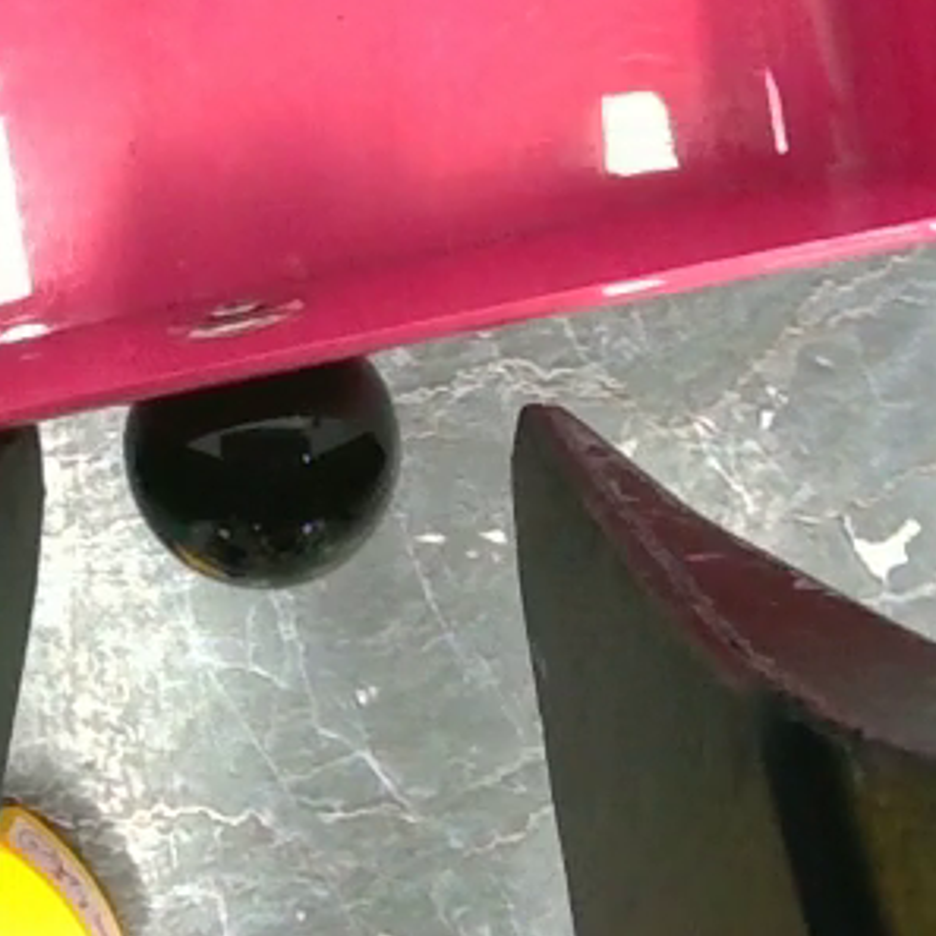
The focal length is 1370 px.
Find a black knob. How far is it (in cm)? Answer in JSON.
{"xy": [260, 458], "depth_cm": 14.1}
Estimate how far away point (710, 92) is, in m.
0.16
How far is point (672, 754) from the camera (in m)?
0.09
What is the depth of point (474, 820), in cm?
22.9
